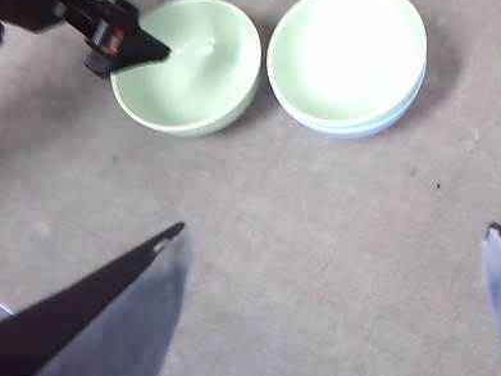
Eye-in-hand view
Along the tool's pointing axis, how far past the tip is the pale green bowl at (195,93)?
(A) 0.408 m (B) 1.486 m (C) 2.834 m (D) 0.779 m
(A) 0.408 m
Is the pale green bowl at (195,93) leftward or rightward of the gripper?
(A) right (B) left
(B) left
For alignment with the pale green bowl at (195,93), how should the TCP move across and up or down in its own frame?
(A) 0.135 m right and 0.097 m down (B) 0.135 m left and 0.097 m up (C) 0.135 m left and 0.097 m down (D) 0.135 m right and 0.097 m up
(C) 0.135 m left and 0.097 m down
